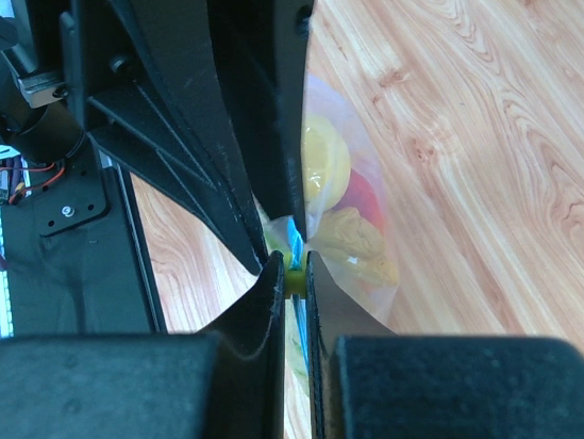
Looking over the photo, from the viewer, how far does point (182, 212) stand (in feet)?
1.285

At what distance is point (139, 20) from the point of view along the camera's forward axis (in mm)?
80

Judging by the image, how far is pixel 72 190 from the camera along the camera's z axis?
0.405 metres

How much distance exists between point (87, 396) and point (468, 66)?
45.5 centimetres

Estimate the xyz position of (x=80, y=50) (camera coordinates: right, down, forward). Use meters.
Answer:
(-0.053, -0.042, 0.103)

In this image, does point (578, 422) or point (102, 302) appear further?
point (102, 302)

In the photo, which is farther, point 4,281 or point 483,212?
point 4,281

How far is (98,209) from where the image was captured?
1.294 ft

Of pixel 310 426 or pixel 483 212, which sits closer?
pixel 310 426

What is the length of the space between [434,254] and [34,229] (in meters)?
0.373

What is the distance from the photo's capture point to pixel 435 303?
1.099ft

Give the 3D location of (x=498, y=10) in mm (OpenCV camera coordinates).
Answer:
(221, -224, 427)

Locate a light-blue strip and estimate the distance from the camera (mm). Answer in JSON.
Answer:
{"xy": [297, 239], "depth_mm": 152}

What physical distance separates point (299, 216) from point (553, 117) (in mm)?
347

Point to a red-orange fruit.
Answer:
(366, 195)

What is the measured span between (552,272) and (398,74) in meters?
0.234

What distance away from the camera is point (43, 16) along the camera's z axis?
0.110 metres

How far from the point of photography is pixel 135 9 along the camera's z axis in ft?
0.257

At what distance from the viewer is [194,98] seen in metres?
0.101
